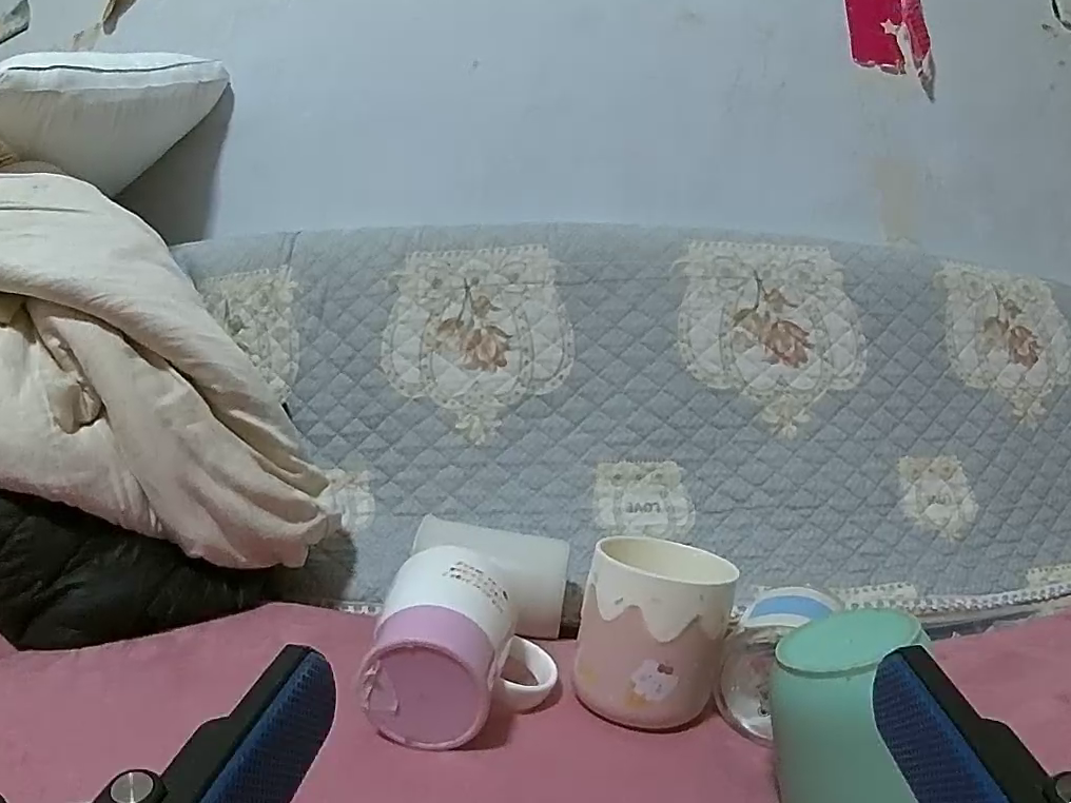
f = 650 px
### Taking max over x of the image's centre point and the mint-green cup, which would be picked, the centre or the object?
The object

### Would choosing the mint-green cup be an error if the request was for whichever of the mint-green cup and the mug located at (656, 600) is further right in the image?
No

